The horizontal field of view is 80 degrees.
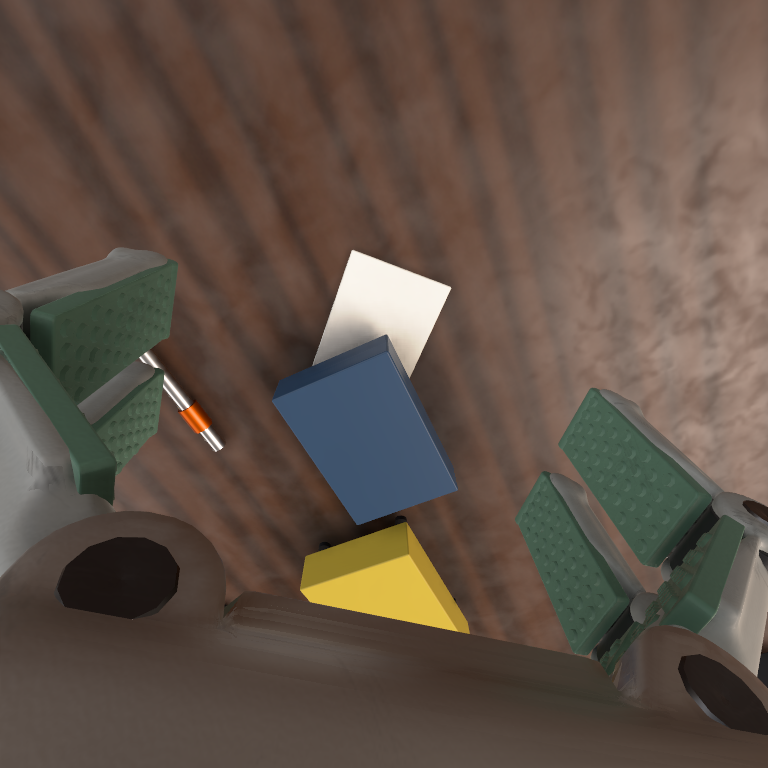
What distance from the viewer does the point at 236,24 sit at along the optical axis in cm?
33.4

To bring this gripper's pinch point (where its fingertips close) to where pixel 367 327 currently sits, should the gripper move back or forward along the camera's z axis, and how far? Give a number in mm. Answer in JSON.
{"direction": "forward", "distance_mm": 320}

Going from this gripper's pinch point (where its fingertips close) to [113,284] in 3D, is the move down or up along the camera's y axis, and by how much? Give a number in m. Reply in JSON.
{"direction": "up", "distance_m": 0.026}

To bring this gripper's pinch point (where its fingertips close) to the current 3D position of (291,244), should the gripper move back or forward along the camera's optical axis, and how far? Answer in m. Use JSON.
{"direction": "forward", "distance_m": 0.283}

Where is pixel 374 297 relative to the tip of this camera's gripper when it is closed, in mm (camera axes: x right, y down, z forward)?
(-5, -90, 305)

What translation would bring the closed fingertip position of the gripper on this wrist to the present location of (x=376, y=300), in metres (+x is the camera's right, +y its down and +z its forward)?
(-0.004, -0.087, 0.306)

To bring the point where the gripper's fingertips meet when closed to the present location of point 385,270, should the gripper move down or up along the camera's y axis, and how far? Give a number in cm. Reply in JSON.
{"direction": "up", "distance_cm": 11.2}

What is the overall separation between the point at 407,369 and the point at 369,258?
12.1 cm

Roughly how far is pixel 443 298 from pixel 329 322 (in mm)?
113

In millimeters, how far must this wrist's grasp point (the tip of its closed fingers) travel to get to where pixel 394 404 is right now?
298

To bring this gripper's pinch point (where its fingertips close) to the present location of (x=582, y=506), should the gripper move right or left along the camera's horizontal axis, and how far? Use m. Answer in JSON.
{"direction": "right", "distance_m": 0.059}

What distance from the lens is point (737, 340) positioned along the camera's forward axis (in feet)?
1.525

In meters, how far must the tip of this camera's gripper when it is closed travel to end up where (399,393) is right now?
0.292

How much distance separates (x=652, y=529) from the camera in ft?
0.307

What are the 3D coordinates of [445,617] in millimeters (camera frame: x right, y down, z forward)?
(76, 288, 560)

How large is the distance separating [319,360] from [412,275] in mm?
128

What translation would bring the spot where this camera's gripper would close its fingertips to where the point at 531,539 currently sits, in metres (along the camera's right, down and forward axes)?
(0.047, 0.039, 0.005)

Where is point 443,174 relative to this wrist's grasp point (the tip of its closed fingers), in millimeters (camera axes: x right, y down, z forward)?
(54, -185, 256)

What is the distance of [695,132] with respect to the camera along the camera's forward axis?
1.222ft

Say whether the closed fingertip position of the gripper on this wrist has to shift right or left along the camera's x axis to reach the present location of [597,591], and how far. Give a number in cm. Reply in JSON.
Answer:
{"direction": "right", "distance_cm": 5.3}
